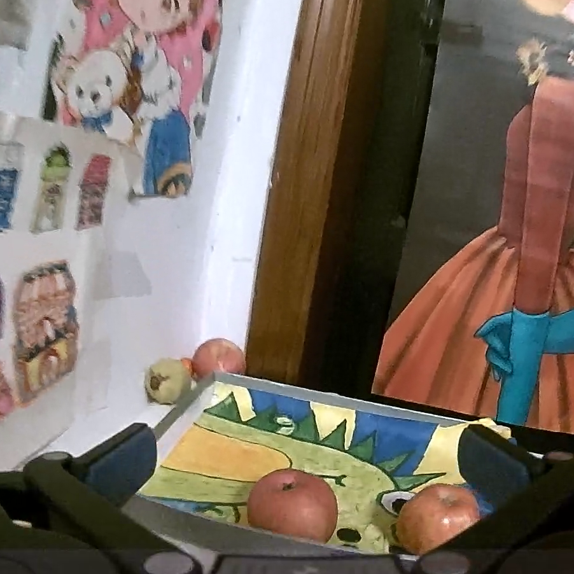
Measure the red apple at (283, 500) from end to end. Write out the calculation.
Actual span ≈ 6.6 cm
Edge pixels: (250, 492), (337, 514)
Span in pixels = √((337 − 250)² + (514 − 492)²) = 90 px
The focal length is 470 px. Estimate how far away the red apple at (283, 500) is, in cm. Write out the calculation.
Depth = focal length × actual span ÷ span in pixels = 470 × 6.6 ÷ 90 = 34.5 cm
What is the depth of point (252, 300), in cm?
63.2
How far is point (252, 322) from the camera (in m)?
0.639
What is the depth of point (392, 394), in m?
0.865
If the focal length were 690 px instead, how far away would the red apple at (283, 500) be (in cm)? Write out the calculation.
Depth = focal length × actual span ÷ span in pixels = 690 × 6.6 ÷ 90 = 50.6 cm
